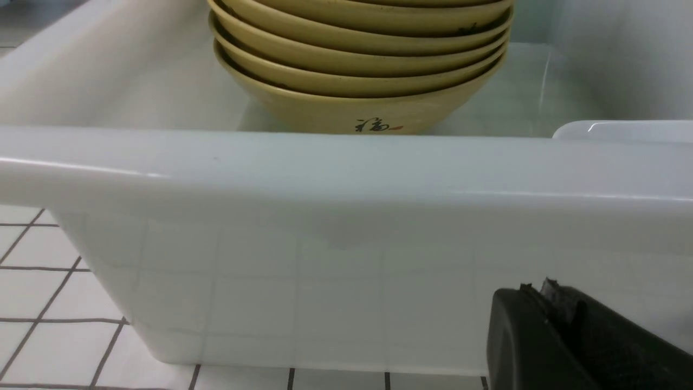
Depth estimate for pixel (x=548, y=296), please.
roughly 4.3 inches
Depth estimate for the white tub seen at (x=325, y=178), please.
roughly 5.0 inches
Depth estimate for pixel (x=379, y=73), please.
roughly 11.3 inches
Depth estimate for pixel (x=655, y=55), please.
roughly 15.6 inches
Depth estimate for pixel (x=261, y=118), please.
roughly 16.3 inches
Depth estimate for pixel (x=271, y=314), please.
roughly 7.9 inches
